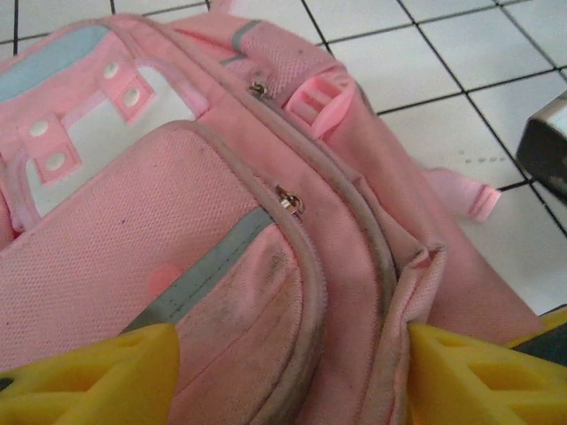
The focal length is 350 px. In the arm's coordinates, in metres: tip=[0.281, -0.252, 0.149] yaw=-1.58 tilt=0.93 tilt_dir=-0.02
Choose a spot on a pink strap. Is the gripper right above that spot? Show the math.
Pink strap: pixel (467, 197)
Going straight down, the gripper lands at: (279, 370)
Gap right in the picture ≈ 0.142 m
Gap up in the picture ≈ 0.120 m
Picture right, in the arm's axes = (cos(yaw), sin(yaw)) = (cos(-1.58), sin(-1.58)) = (-0.009, -1.000)
Picture up, in the arm's axes = (-sin(yaw), cos(yaw)) = (1.000, -0.009)
Move = gap right × picture right + gap up × picture up = 0.142 × (-0.009, -1.000) + 0.120 × (1.000, -0.009) = (0.119, -0.143) m
Goal = tip + move = (0.281, -0.252) + (0.119, -0.143) = (0.400, -0.395) m
Length of the move = √(0.119² + (-0.143)²) = 0.186 m
Lined up (within 0.02 m)? 0.186 ≥ 0.02, so no
